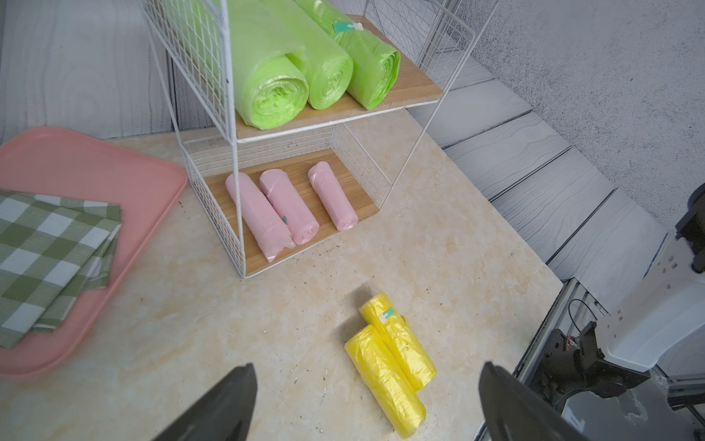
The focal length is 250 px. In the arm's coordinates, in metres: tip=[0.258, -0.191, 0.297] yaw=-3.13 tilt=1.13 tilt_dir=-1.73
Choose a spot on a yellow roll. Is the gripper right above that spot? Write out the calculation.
Yellow roll: pixel (383, 375)
Spot straight below the gripper: (285, 410)
Gap right in the image ≈ 0.116 m
Gap up in the image ≈ 0.037 m
Image right, in the arm's axes = (cos(yaw), sin(yaw)) = (cos(-3.13), sin(-3.13)) = (-1.000, -0.012)
Image up, in the arm's axes = (-sin(yaw), cos(yaw)) = (0.012, -1.000)
Move = gap right * image right + gap up * image up = 0.116 * (-1.000, -0.012) + 0.037 * (0.012, -1.000) = (-0.116, -0.038) m
New position = tip + move = (0.258, -0.191) + (-0.116, -0.038) = (0.142, -0.229) m
Length of the move = sqrt((-0.116)^2 + (-0.038)^2) = 0.122 m
Lined up (within 0.02 m)? 0.122 >= 0.02, so no
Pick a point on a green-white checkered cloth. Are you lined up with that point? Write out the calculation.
Green-white checkered cloth: pixel (82, 225)
Spot straight below the gripper: (285, 410)
Gap right in the image ≈ -0.293 m
Gap up in the image ≈ 0.181 m
Image right, in the arm's axes = (cos(yaw), sin(yaw)) = (cos(-3.13), sin(-3.13)) = (-1.000, -0.012)
Image up, in the arm's axes = (-sin(yaw), cos(yaw)) = (0.012, -1.000)
Move = gap right * image right + gap up * image up = -0.293 * (-1.000, -0.012) + 0.181 * (0.012, -1.000) = (0.295, -0.177) m
New position = tip + move = (0.258, -0.191) + (0.295, -0.177) = (0.553, -0.368) m
Length of the move = sqrt(0.295^2 + (-0.177)^2) = 0.344 m
Lined up (within 0.02 m)? 0.344 >= 0.02, so no
